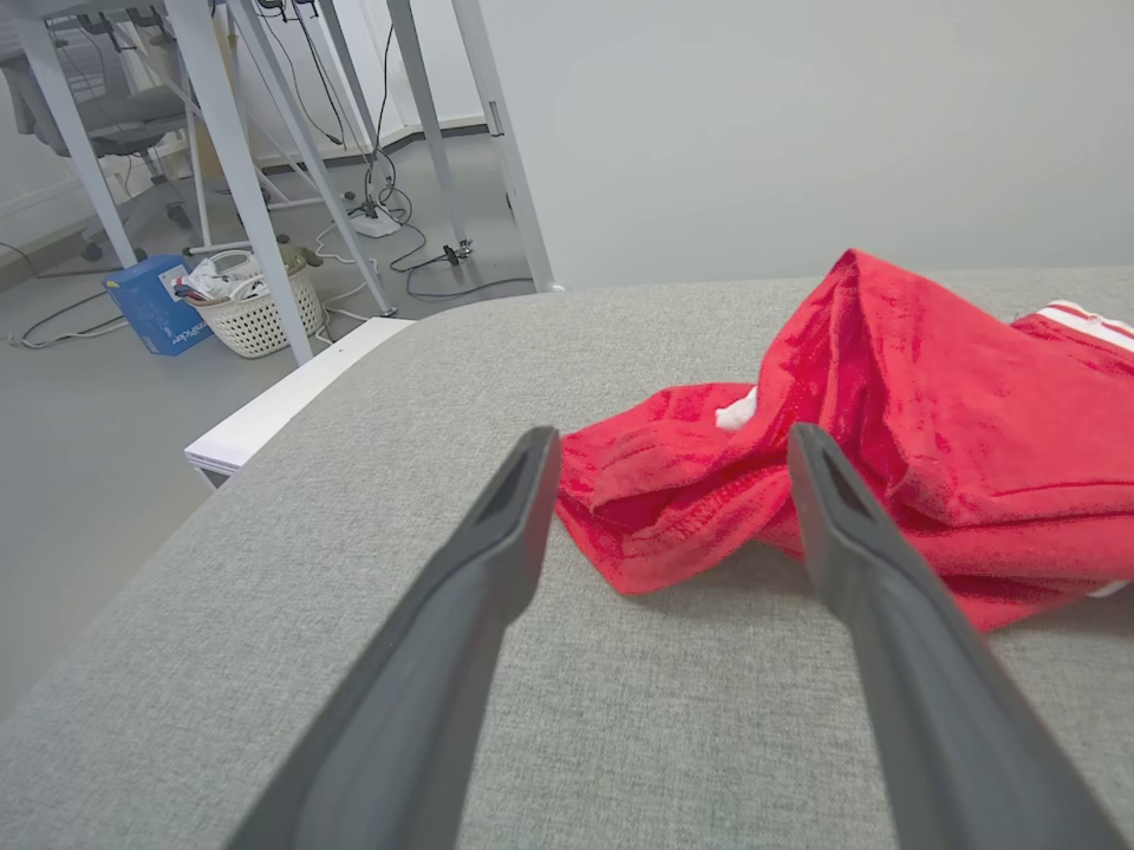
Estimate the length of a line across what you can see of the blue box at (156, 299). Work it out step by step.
True span ~ 20.6 cm
Edge pixels: (140, 262), (180, 352)
Span in the image = sqrt((180 - 140)**2 + (352 - 262)**2) = 98 px
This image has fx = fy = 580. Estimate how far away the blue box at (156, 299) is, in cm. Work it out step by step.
Distance from the camera = focal length * true span / span in the image = 580 * 20.6 / 98 = 121.9 cm
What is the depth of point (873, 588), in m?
0.073
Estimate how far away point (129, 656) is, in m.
0.224
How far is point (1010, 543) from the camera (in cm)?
15.7
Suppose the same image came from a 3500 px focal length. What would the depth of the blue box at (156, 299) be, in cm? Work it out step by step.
Distance from the camera = focal length * true span / span in the image = 3500 * 20.6 / 98 = 735.7 cm
